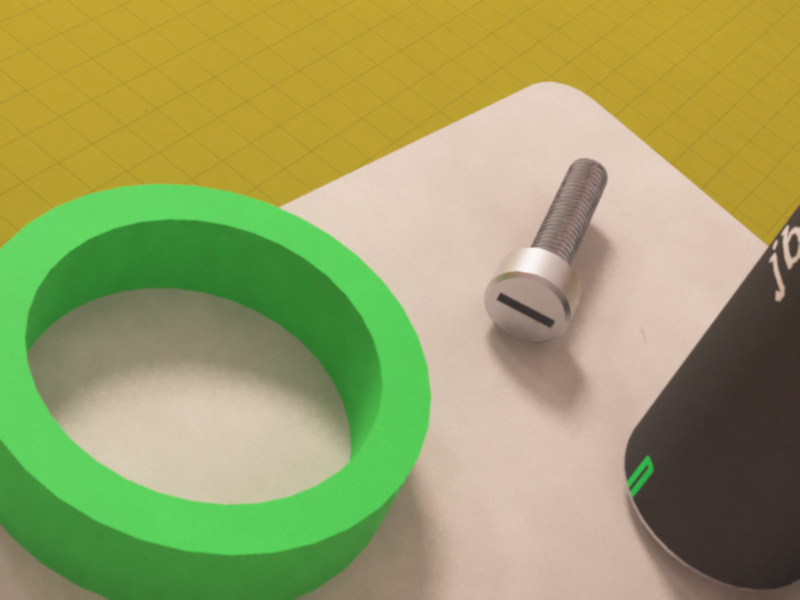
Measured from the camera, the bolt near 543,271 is 34.3 centimeters away.
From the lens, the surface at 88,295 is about 31.8 centimeters away.
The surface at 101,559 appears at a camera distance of 26.4 centimeters.
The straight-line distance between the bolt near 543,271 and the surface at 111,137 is 11.7 centimeters.
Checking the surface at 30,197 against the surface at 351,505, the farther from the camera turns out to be the surface at 30,197.
